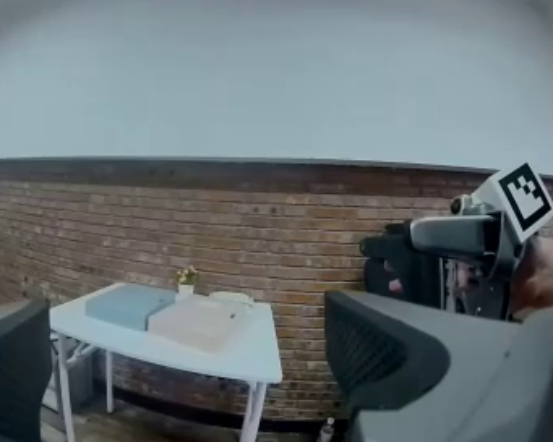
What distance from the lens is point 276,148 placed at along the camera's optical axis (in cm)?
107.4

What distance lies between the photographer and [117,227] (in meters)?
1.138

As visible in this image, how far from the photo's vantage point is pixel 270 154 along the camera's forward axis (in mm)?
1072

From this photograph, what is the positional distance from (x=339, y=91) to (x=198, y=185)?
835 millimetres

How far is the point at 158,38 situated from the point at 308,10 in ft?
2.874

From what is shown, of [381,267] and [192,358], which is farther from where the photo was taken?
[381,267]

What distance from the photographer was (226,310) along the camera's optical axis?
0.874 m

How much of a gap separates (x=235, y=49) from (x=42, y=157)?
51.25 inches

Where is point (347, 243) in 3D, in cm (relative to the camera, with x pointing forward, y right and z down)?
(124.1, 34.5, 11.2)

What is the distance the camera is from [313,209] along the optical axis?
122.9cm

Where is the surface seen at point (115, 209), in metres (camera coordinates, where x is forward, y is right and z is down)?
(1.138, -0.860, -0.040)

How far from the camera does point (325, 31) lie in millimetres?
1107

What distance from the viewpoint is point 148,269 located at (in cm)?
115.1

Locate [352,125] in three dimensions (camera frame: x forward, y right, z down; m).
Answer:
(1.108, 0.367, -0.424)

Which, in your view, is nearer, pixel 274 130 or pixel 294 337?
pixel 274 130

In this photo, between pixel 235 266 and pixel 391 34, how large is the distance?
4.883ft

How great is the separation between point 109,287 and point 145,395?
2.346 feet

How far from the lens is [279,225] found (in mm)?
1215

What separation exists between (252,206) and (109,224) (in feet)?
2.598

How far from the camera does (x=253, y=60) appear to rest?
1.070 meters

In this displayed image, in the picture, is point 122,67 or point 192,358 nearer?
point 192,358
